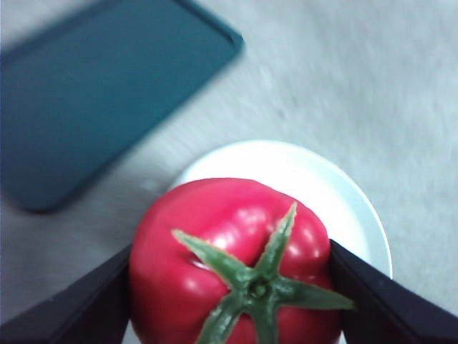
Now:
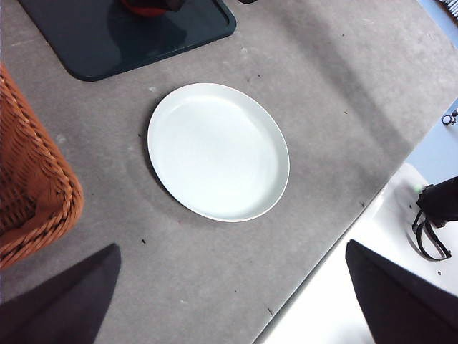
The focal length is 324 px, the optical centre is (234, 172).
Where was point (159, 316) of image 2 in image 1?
out of view
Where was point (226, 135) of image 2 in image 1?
hidden
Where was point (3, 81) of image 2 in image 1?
out of view
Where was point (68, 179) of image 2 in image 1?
out of view
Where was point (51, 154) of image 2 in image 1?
out of view
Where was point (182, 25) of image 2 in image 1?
[168, 69]
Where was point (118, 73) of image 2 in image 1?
[92, 179]
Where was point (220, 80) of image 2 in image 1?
[241, 131]
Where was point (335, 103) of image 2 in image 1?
[416, 101]
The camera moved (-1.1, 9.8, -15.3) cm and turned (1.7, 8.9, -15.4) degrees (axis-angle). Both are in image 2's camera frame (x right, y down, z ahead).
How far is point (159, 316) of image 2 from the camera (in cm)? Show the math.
Match in image 1: out of view, so can't triangulate
Depth ≈ 31.7 cm
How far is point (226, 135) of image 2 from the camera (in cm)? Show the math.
Match in image 1: hidden, so can't triangulate
Depth ≈ 42.8 cm
